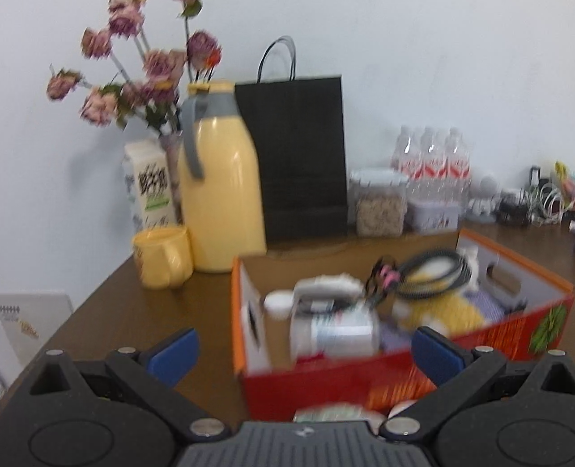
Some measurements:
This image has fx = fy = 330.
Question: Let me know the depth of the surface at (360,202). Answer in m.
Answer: around 0.653 metres

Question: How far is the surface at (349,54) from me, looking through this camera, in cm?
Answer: around 67.8 centimetres

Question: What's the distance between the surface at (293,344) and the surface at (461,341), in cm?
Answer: around 14.7 centimetres

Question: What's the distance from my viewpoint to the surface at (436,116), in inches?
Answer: around 28.1 inches

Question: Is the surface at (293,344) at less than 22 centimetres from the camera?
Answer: no

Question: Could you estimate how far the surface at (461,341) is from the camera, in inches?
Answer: around 8.5 inches

